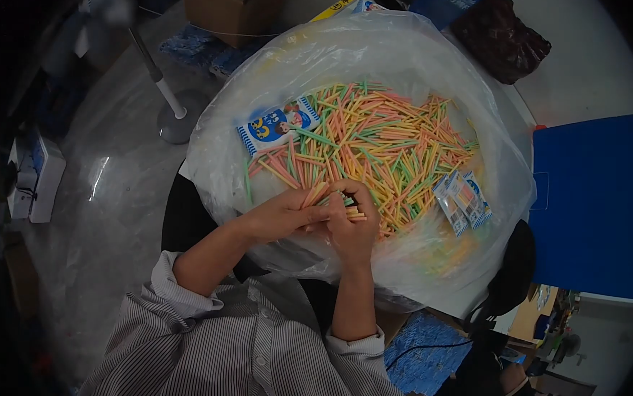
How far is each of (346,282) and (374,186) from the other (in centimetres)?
14.3

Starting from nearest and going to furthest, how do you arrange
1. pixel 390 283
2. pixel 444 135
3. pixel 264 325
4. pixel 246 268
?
pixel 264 325 → pixel 390 283 → pixel 444 135 → pixel 246 268

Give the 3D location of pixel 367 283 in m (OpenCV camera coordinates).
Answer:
(0.064, 0.111, 0.265)

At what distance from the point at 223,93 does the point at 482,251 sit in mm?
505

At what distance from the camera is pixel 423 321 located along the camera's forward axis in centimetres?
45.0

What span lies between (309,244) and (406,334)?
386 mm

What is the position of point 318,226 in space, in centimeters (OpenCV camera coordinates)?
(0.3, 3.6, 27.6)

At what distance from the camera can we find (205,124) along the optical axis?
20.3 centimetres

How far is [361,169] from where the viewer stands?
30.7 centimetres

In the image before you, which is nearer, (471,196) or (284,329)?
(284,329)

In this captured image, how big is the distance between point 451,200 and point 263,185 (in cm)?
31.5

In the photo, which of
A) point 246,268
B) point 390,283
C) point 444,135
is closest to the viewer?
point 390,283

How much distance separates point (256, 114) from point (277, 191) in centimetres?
11.1

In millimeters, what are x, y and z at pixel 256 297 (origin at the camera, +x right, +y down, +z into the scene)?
(-104, 166, 335)

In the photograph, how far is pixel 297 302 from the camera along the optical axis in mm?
403

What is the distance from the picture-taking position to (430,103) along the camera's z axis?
0.367 metres

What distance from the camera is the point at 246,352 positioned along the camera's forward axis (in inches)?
8.48

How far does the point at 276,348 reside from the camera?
239 mm

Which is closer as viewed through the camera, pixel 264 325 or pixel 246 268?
pixel 264 325

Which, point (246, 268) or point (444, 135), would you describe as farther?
point (246, 268)

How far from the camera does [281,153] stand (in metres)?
0.291

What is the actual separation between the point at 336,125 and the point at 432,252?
25.9cm

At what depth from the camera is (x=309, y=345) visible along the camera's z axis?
0.265 metres
